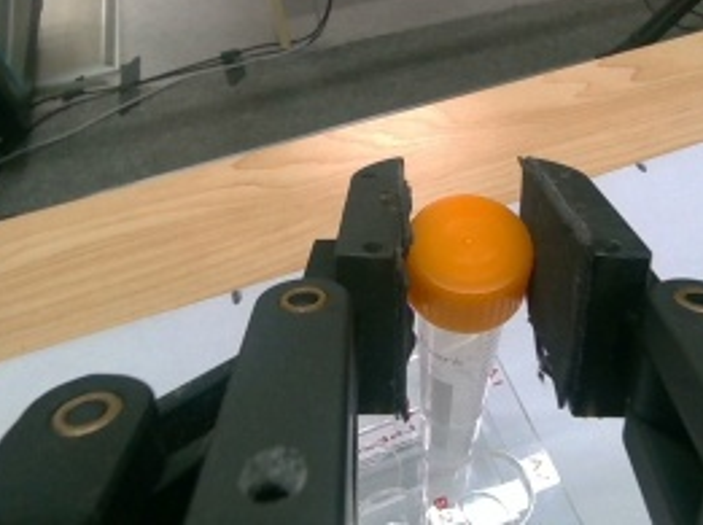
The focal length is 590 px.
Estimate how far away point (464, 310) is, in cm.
8.4
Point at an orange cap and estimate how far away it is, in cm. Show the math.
Pixel: (470, 257)
Endpoints: (459, 332), (479, 196)
Span in the image = sqrt((479 - 459)**2 + (332 - 196)**2) = 137 px
True span ~ 2.2 cm
Distance from the camera = focal length * true span / span in the image = 590 * 2.2 / 137 = 9.5 cm
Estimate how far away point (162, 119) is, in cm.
136.2
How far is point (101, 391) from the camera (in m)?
0.062
